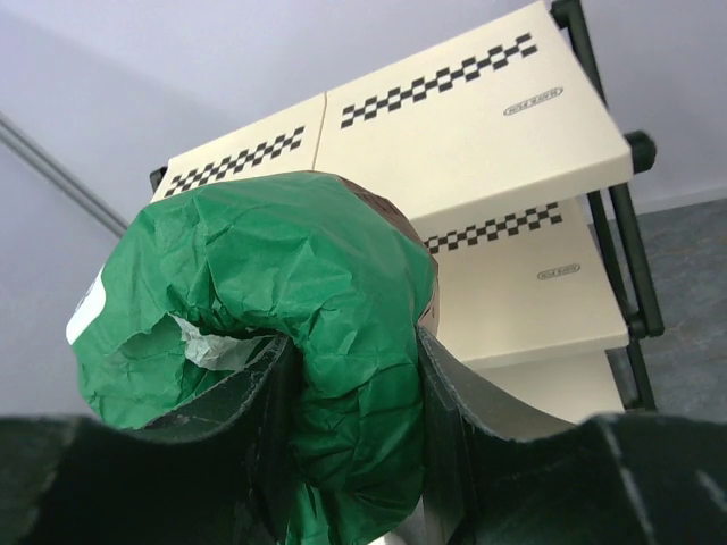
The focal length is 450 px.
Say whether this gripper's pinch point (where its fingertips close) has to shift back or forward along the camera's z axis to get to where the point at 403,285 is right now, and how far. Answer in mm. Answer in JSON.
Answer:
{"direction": "back", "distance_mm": 24}

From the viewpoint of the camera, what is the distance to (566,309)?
433 millimetres

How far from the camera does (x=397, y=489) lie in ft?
0.37

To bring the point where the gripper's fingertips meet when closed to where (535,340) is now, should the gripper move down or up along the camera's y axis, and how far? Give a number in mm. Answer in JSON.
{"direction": "down", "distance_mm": 44}

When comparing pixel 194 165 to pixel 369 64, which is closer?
pixel 194 165

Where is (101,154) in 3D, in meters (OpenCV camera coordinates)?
(-0.492, -0.225, 0.833)

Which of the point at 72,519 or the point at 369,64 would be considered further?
the point at 369,64

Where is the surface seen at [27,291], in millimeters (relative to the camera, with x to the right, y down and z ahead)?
(-608, 32, 800)

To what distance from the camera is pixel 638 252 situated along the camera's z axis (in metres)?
0.39

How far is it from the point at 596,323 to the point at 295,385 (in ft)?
1.25

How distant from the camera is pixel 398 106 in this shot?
40.7 cm

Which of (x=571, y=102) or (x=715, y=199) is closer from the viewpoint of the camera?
(x=571, y=102)

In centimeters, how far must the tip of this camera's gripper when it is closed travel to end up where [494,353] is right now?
32.3

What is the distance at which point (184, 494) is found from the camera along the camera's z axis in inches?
2.07

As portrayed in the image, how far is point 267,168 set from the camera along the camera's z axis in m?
0.45

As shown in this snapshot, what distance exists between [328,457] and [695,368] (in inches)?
24.82

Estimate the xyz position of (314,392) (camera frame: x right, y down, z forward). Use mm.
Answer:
(-11, 29, 107)

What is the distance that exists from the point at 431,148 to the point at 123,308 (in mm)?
277

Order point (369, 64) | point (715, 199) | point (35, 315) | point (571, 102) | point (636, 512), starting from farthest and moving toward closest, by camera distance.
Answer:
point (35, 315), point (715, 199), point (369, 64), point (571, 102), point (636, 512)

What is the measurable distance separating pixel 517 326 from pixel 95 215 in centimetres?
88.5

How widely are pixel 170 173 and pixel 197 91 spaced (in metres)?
0.23

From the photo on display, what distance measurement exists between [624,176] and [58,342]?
3.099 ft

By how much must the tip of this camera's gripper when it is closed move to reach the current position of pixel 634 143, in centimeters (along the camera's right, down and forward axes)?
(16.5, -9.8, 11.3)

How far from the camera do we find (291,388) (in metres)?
0.11

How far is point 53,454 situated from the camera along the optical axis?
3.2 centimetres

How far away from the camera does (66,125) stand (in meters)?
0.79

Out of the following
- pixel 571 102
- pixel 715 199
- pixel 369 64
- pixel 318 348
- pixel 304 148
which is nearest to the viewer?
pixel 318 348
